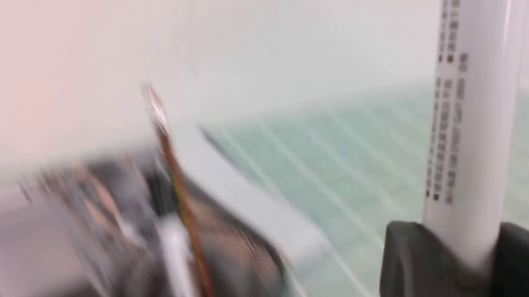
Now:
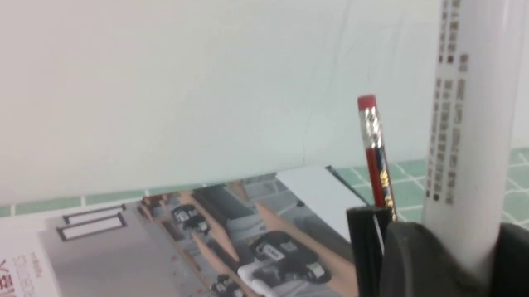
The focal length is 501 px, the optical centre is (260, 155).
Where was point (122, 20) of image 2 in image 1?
[18, 49]
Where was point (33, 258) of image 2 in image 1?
out of view
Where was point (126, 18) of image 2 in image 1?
[21, 47]
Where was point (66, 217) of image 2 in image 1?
out of view
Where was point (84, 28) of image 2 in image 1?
out of view
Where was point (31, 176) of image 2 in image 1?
out of view
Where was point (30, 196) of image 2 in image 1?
out of view
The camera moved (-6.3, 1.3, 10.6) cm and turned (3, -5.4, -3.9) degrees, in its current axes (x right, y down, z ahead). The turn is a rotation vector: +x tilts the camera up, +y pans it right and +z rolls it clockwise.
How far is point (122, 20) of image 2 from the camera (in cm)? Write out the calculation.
In image 1: (18, 49)
Lens distortion: small
Without the rotation = (18, 49) rotated by (-3, 5.4, 3.9) degrees = (82, 66)
Disparity in y = 66 - 20 = 46 px
Pixels from centre = 66 - 155 = -89 px
Depth = (focal length * move down - pixels from centre * move ahead) / disparity = (501 * 1.3 - (-89) * 10.6) / 46 = (651.3 - (-943.4)) / 46 = 1594.7 / 46 = 34.7 cm
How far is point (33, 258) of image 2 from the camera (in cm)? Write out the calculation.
In image 1: out of view, so can't triangulate
Depth by eye: about 31.9 cm
